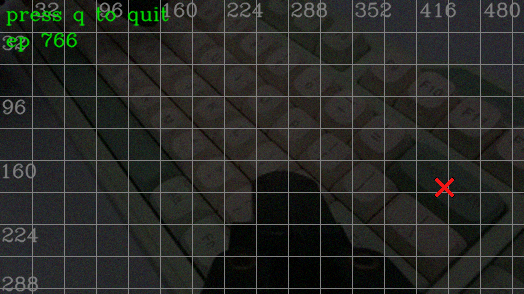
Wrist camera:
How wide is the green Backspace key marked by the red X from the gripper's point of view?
1.9 cm
